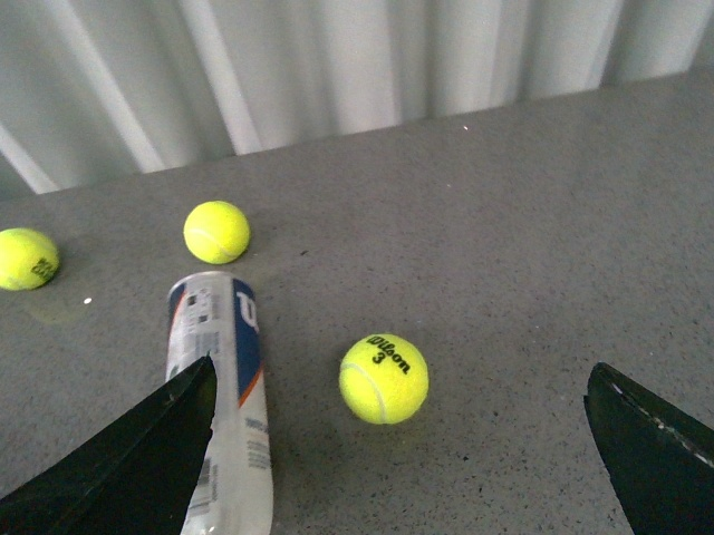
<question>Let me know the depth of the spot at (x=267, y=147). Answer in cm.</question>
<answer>~64.1 cm.</answer>
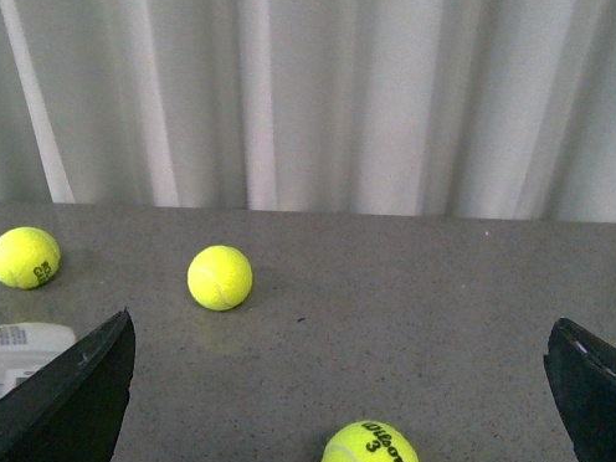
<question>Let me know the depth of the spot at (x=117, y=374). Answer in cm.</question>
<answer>~9.0 cm.</answer>
